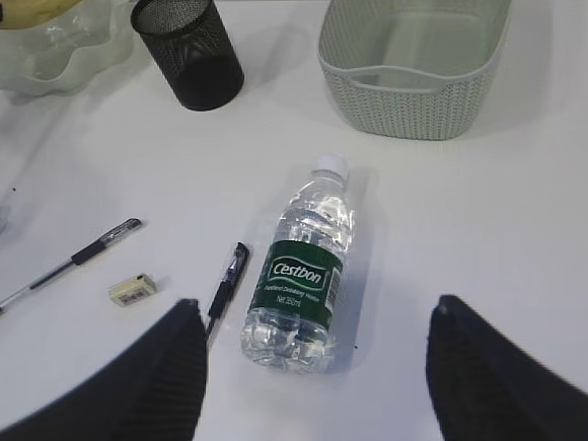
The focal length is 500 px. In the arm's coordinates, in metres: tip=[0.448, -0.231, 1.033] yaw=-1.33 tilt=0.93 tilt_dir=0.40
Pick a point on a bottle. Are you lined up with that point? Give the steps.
Bottle: at (294, 297)
Spot straight below the gripper: (384, 416)
Gap right in the image ≈ -0.052 m
Gap up in the image ≈ 0.073 m
Image right, in the arm's axes = (cos(yaw), sin(yaw)) = (cos(-1.33), sin(-1.33)) = (0.238, -0.971)
Image up, in the arm's axes = (-sin(yaw), cos(yaw)) = (0.971, 0.238)
Move = gap right × image right + gap up × image up = -0.052 × (0.238, -0.971) + 0.073 × (0.971, 0.238) = (0.059, 0.068) m
Goal = tip + move = (0.448, -0.231) + (0.059, 0.068) = (0.507, -0.163) m
Length of the move = √(0.059² + 0.068²) = 0.090 m
Lined up (within 0.02 m)? 0.090 ≥ 0.02, so no
